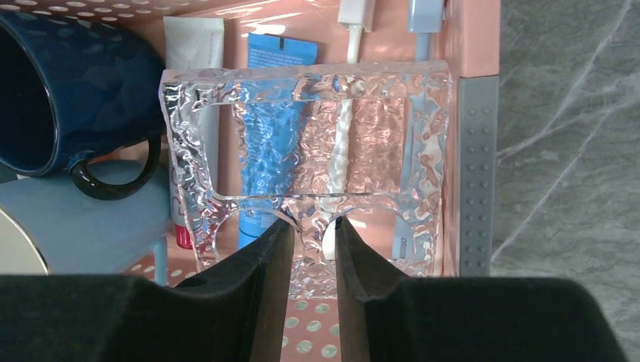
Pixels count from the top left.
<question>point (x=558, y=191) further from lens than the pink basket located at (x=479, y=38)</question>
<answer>Yes</answer>
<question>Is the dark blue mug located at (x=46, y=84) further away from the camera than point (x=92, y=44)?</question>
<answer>No</answer>
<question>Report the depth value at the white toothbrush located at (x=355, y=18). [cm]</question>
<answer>The depth is 16.3 centimetres.</answer>
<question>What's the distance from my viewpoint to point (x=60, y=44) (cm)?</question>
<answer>16.8 centimetres or so.</answer>
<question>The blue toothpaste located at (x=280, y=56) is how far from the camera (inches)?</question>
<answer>It's roughly 7.8 inches from the lens.</answer>
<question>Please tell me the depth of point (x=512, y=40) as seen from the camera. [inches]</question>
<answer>6.6 inches or so.</answer>
